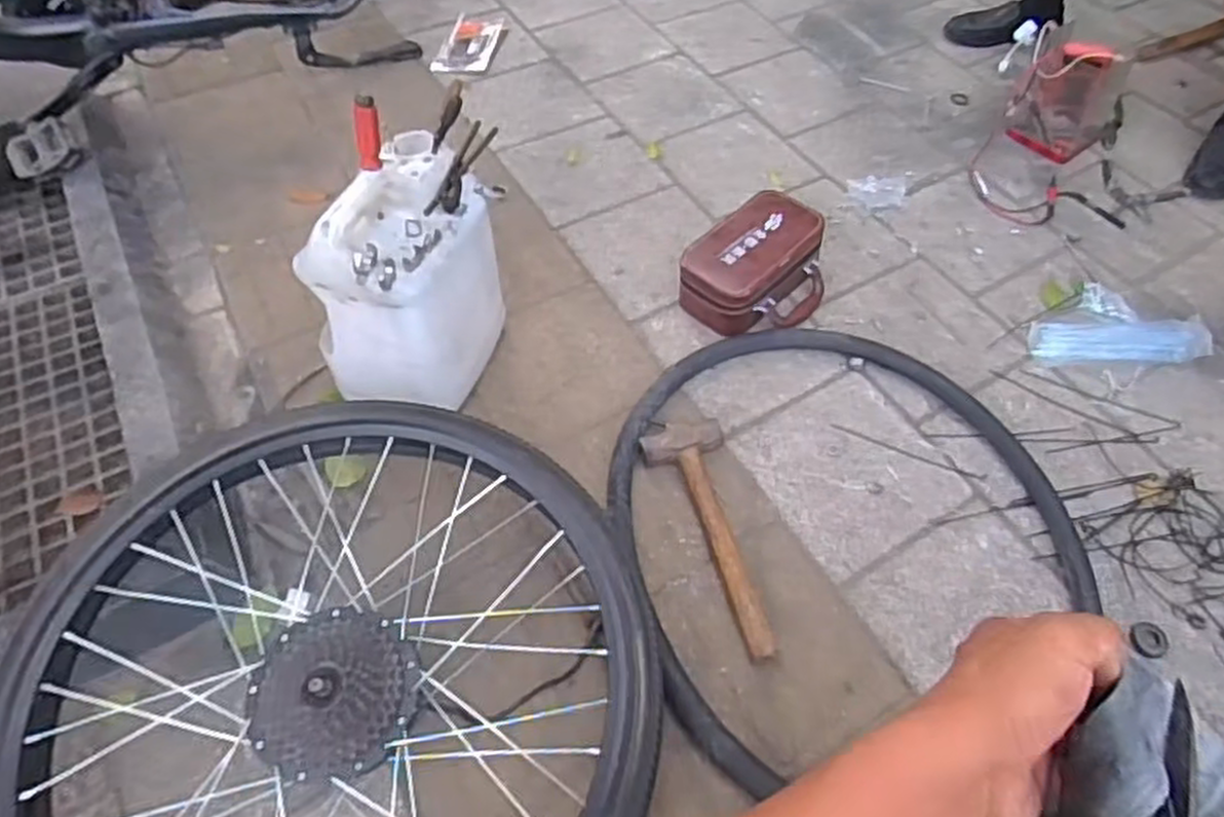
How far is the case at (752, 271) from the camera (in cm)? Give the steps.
Opposite edges: (678, 282), (824, 282)
Physical span ≈ 22.8 cm
Span in pixels = 824 - 678 = 146 px
Focal length ≈ 810 px
Distance = focal length × physical span / span in pixels = 810 × 22.8 / 146 = 126.5 cm
